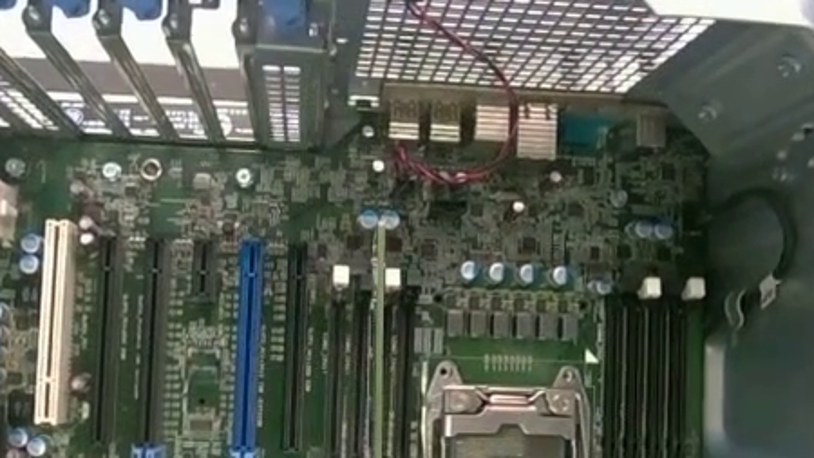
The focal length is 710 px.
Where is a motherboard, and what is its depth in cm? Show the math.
Location: (272, 366)
Opposite edges: (11, 421), (700, 401)
Size in pixels = sqrt((700 - 11)^2 + (421 - 401)^2) = 689 px
Actual size: about 30.7 cm
Distance from the camera = focal length * actual size / size in pixels = 710 * 30.7 / 689 = 31.6 cm
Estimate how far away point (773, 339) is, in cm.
28.5
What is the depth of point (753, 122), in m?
0.248
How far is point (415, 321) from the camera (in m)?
0.319
